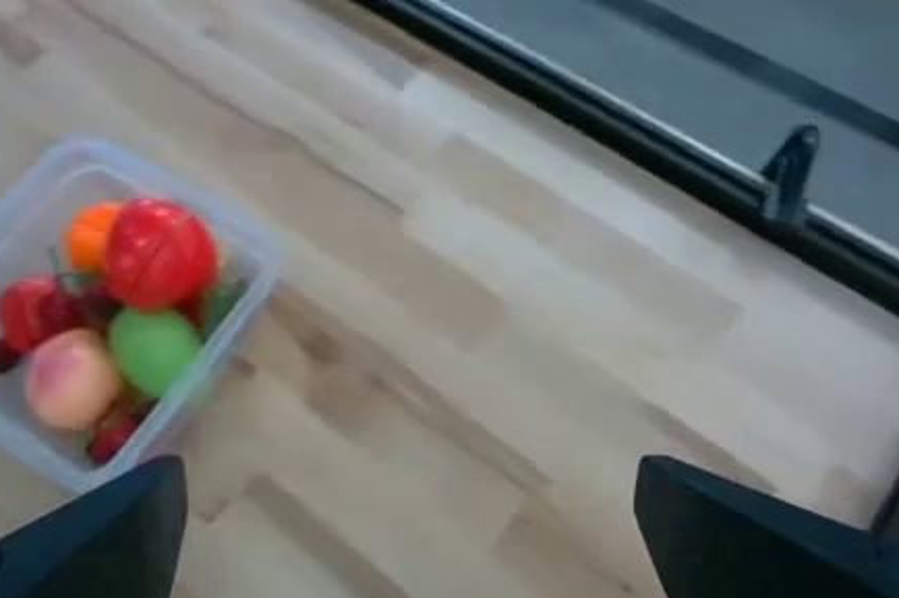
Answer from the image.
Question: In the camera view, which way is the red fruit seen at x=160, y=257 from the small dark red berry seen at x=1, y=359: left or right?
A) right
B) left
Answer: A) right

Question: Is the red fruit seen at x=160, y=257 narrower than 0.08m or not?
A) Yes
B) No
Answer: A) Yes

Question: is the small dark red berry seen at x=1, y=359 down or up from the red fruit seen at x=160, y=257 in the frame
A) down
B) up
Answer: A) down

